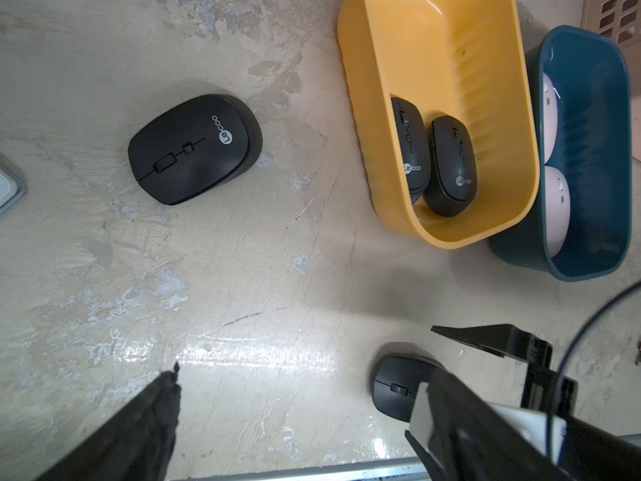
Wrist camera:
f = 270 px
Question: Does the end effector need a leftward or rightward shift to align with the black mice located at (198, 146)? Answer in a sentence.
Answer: The side of the gripper that the black mice located at (198, 146) is on is the left.

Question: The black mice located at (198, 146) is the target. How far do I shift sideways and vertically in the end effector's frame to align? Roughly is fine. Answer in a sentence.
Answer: The alignment correction needed for the black mice located at (198, 146) in the gripper frame is 8cm left and 5cm up.

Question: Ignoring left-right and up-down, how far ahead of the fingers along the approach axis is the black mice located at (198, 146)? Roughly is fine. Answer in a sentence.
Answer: The fingertips would draw level with the black mice located at (198, 146) after a forward move of 13cm.

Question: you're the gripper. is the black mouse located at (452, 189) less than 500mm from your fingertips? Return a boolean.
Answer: True

